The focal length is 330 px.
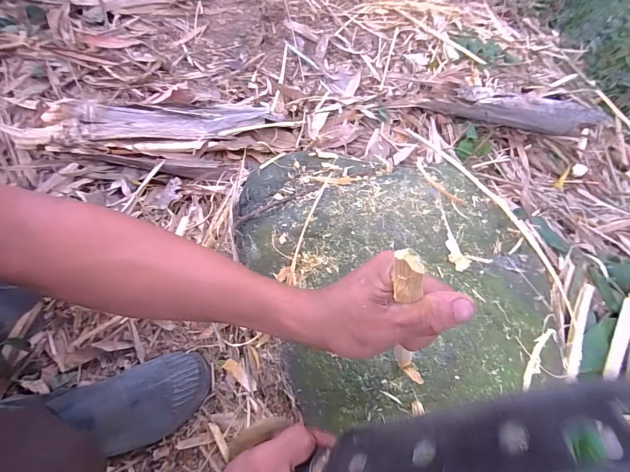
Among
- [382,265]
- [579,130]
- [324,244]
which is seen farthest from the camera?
[579,130]

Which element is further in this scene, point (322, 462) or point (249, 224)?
point (249, 224)

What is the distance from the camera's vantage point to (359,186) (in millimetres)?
455

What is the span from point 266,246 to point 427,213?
0.220 meters

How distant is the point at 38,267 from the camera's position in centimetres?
24.4

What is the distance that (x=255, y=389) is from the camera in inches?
18.93

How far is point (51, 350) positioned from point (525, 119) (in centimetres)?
122.1

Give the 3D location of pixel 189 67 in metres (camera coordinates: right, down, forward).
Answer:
(-0.346, -0.466, 0.909)

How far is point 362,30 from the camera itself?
3.629ft

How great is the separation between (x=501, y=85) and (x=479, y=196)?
77.8 centimetres

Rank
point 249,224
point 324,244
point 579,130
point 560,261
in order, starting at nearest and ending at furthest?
1. point 324,244
2. point 249,224
3. point 560,261
4. point 579,130

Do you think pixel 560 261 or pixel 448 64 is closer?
pixel 560 261

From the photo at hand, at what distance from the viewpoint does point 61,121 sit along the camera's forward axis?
731mm

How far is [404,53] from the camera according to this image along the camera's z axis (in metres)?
1.073

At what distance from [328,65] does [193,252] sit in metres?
0.953

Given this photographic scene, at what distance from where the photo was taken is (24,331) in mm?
492

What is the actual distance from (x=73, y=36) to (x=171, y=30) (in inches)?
9.77

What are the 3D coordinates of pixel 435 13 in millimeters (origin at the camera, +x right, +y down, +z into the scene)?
(419, -769, 1138)

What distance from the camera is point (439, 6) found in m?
1.168

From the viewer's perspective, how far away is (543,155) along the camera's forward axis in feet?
3.355

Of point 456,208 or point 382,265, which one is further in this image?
point 456,208

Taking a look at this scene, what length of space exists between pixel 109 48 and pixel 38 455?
1.011 metres

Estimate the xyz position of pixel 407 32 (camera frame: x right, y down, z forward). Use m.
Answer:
(0.310, -0.681, 1.101)
